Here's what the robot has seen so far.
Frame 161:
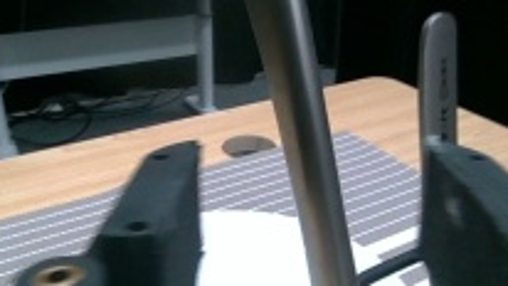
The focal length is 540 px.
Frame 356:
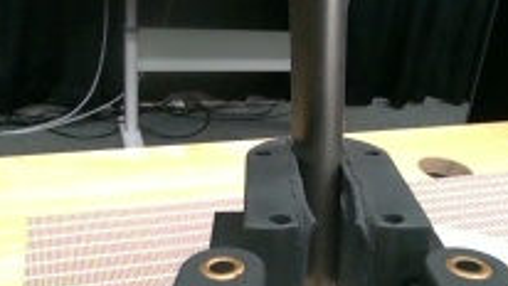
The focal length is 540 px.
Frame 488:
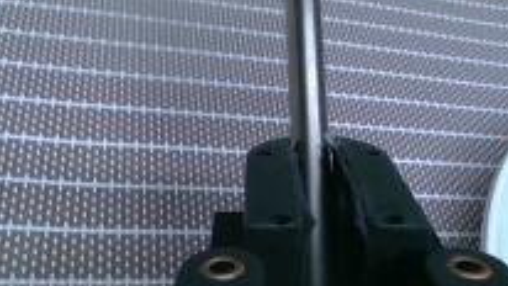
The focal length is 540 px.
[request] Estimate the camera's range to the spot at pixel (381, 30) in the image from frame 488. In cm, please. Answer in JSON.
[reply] {"answer_cm": 20.4}
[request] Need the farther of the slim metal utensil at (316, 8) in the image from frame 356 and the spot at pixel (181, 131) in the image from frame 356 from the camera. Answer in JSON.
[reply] {"answer": "spot at pixel (181, 131) in the image from frame 356"}
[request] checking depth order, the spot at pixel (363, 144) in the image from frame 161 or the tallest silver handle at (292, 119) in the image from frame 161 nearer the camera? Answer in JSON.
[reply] {"answer": "tallest silver handle at (292, 119) in the image from frame 161"}
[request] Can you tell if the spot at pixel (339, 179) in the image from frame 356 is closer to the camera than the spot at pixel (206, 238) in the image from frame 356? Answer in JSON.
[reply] {"answer": true}
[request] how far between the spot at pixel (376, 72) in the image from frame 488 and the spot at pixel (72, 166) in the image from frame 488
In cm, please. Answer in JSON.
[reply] {"answer_cm": 10.7}
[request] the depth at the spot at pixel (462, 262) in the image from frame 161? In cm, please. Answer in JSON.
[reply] {"answer_cm": 8.4}
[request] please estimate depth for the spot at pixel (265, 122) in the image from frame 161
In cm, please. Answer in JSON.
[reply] {"answer_cm": 53.9}
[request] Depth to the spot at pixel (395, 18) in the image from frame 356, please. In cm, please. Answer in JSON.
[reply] {"answer_cm": 233.9}
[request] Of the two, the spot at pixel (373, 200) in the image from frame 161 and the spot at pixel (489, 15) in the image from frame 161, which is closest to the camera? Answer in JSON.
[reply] {"answer": "spot at pixel (373, 200) in the image from frame 161"}
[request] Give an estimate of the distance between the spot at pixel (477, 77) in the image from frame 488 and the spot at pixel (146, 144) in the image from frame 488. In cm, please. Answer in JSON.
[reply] {"answer_cm": 13.0}
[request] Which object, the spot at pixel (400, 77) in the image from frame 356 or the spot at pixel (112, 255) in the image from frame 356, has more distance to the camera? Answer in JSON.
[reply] {"answer": "spot at pixel (400, 77) in the image from frame 356"}
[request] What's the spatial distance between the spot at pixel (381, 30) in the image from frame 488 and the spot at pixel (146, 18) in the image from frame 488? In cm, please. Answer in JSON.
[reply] {"answer_cm": 8.8}
